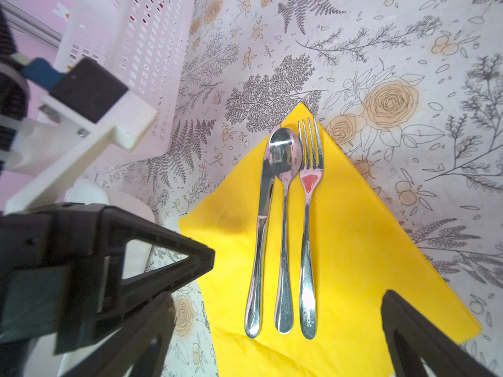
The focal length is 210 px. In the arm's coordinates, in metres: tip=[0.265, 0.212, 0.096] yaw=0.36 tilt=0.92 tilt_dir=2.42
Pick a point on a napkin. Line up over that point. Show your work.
Napkin: pixel (368, 259)
Going straight down, the gripper lands at: (332, 283)
Offset right in the image ≈ 0.028 m
Offset up in the image ≈ 0.016 m
Image right, in the arm's axes = (cos(yaw), sin(yaw)) = (cos(0.36), sin(0.36)) = (0.936, 0.352)
Image up, in the arm's axes = (-sin(yaw), cos(yaw)) = (-0.352, 0.936)
Move = offset right × image right + offset up × image up = 0.028 × (0.936, 0.352) + 0.016 × (-0.352, 0.936) = (0.021, 0.025) m
Target = tip + move = (0.265, 0.212) + (0.021, 0.025) = (0.286, 0.237) m
Length of the move = √(0.021² + 0.025²) = 0.033 m
Lined up already (within 0.02 m)? 0.033 ≥ 0.02, so no
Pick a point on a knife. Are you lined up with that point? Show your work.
Knife: pixel (253, 316)
Going straight down, the gripper lands at: (332, 283)
Offset right in the image ≈ -0.074 m
Offset up in the image ≈ -0.028 m
Image right, in the arm's axes = (cos(yaw), sin(yaw)) = (cos(0.36), sin(0.36)) = (0.936, 0.352)
Image up, in the arm's axes = (-sin(yaw), cos(yaw)) = (-0.352, 0.936)
Move = offset right × image right + offset up × image up = -0.074 × (0.936, 0.352) + (-0.028) × (-0.352, 0.936) = (-0.059, -0.052) m
Target = tip + move = (0.265, 0.212) + (-0.059, -0.052) = (0.206, 0.160) m
Length of the move = √((-0.059)² + (-0.052)²) = 0.079 m
Lined up (within 0.02 m)? 0.079 ≥ 0.02, so no
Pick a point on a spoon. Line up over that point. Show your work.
Spoon: pixel (284, 145)
Going straight down, the gripper lands at: (332, 283)
Offset right in the image ≈ -0.028 m
Offset up in the image ≈ 0.108 m
Image right, in the arm's axes = (cos(yaw), sin(yaw)) = (cos(0.36), sin(0.36)) = (0.936, 0.352)
Image up, in the arm's axes = (-sin(yaw), cos(yaw)) = (-0.352, 0.936)
Move = offset right × image right + offset up × image up = -0.028 × (0.936, 0.352) + 0.108 × (-0.352, 0.936) = (-0.064, 0.091) m
Target = tip + move = (0.265, 0.212) + (-0.064, 0.091) = (0.201, 0.303) m
Length of the move = √((-0.064)² + 0.091²) = 0.111 m
Lined up already (within 0.02 m)? 0.111 ≥ 0.02, so no
